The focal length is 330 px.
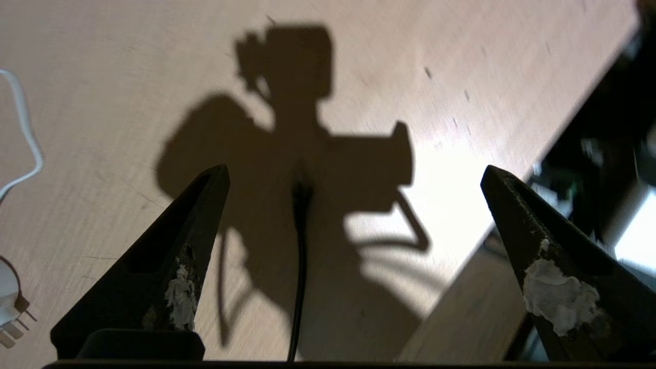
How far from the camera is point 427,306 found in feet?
0.86

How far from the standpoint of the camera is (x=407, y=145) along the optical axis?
0.25m

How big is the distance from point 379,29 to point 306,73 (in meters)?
0.06

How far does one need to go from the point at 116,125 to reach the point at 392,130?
0.790 ft

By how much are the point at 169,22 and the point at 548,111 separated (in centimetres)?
30.4

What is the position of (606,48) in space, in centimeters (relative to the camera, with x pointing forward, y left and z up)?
(22.6, -19.0, 9.6)

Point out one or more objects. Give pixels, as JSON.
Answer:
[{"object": "thick black cable", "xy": [300, 246]}]

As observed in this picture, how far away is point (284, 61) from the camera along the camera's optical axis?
0.863ft

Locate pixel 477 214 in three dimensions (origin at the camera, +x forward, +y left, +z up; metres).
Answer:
(0.245, -0.110, -0.019)

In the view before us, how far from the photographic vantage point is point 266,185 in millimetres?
275

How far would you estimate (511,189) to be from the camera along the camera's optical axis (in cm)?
10.3

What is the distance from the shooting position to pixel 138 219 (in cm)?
30.0

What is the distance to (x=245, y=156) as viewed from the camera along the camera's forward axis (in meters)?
0.28

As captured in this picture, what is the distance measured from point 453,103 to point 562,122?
0.07 metres

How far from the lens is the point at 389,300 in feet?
0.87
